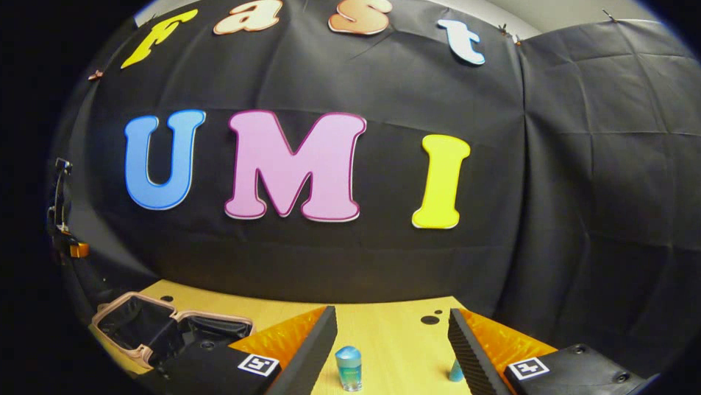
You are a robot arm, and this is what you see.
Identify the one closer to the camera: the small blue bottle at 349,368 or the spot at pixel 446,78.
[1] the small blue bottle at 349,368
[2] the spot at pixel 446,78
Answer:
1
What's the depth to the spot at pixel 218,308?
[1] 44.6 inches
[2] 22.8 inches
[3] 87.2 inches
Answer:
2
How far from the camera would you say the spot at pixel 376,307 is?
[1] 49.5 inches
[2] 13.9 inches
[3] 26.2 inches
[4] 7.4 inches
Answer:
3
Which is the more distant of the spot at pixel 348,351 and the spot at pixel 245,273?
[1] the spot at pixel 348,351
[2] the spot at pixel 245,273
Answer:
2
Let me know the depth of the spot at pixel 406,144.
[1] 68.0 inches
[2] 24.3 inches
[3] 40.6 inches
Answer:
2
